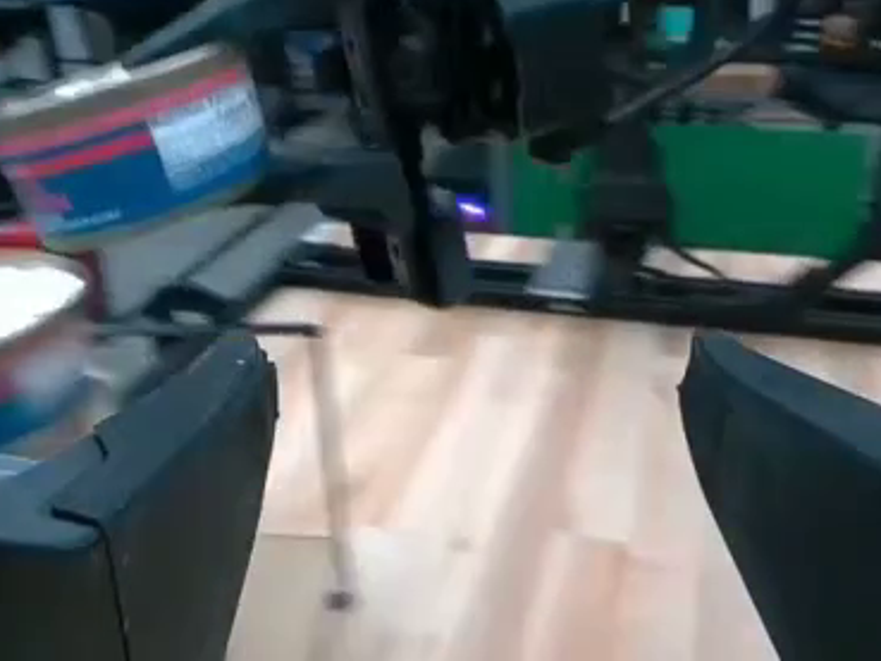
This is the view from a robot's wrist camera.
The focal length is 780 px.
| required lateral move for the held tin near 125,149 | Left |
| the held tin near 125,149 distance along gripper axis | 12.2cm |
